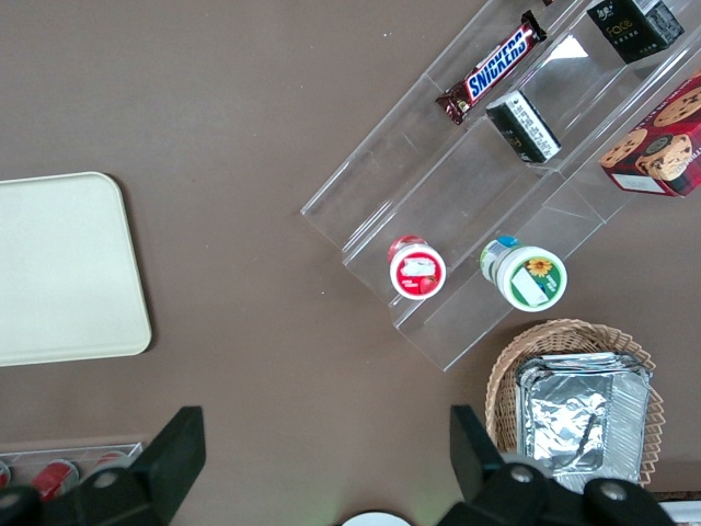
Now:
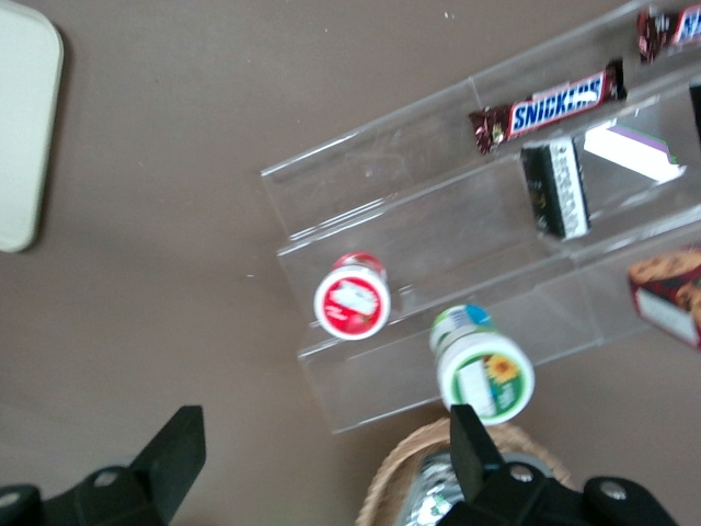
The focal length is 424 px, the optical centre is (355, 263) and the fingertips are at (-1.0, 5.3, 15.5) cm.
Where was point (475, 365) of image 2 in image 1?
[521, 272]
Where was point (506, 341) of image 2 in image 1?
[535, 248]
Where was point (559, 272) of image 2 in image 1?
[553, 186]
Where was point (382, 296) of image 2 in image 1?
[436, 257]
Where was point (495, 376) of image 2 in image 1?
[538, 273]
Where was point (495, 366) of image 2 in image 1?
[535, 266]
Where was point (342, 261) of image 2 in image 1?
[393, 248]
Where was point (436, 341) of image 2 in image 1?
[487, 271]
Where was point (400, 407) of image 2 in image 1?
[482, 332]
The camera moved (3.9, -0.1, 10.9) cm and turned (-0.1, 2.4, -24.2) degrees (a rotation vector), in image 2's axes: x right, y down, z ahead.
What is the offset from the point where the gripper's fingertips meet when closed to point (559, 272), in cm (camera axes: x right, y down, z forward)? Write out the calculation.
In image 1: (553, 186)
Lens distortion: small, but the parallax is too slight for a reliable depth
Depth by eye: about 32.9 cm
Right of the camera = (x - centre x) * depth / focal length = (559 - 355) * 32.9 / 424 = 15.8 cm
Down from the camera = (y - centre y) * depth / focal length = (272 - 263) * 32.9 / 424 = 0.7 cm
Offset = (right, down, depth) - fingertips = (15.8, 0.7, 32.9) - (-1.0, 5.3, 15.5) = (16.8, -4.6, 17.4) cm
Is that point where the fingertips would close? no
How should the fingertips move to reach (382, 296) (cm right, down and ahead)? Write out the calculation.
In image 1: (436, 257)
Lens distortion: small
With the camera's turn undone = (436, 257) rotated by (0.1, -2.4, 24.2) degrees = (414, 286)
Parallax in x = 414 - 382 = 32 px
Pixels from centre = 414 - 355 = 59 px
Depth = (focal length * move right - pixels from centre * move ahead) / parallax = (424 * 3.9 - 59 * 10.9) / 32 = (1653.6 - 643.1) / 32 = 1010.5 / 32 = 31.6 cm
Right of the camera = (x - centre x) * depth / focal length = (382 - 355) * 31.6 / 424 = 2.0 cm
Down from the camera = (y - centre y) * depth / focal length = (296 - 263) * 31.6 / 424 = 2.5 cm
Offset = (right, down, depth) - fingertips = (2.0, 2.5, 31.6) - (-1.0, 5.3, 15.5) = (3.0, -2.8, 16.1) cm
Is that point where the fingertips would close? no
